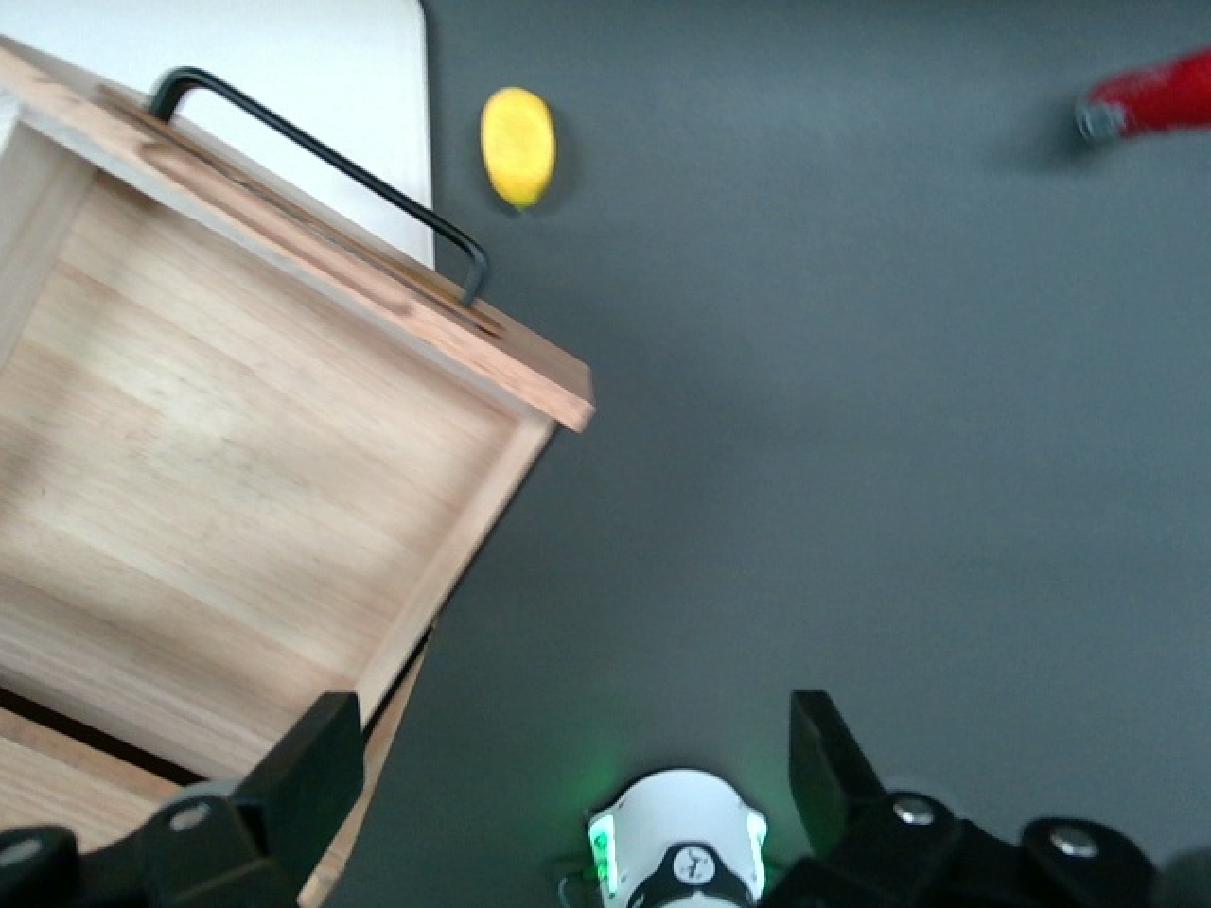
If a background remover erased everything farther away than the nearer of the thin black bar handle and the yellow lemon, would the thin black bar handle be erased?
no

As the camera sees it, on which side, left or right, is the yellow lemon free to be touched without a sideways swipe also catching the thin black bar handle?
right

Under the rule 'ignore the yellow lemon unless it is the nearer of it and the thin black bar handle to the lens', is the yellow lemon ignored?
yes

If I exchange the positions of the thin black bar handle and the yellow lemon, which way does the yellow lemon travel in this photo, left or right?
left

